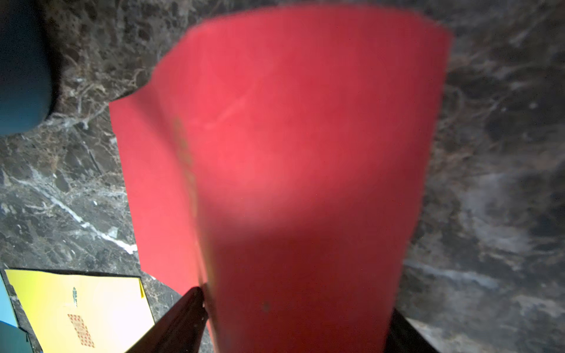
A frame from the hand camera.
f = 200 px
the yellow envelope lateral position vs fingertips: Left: 187mm.
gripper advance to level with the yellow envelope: 53mm.
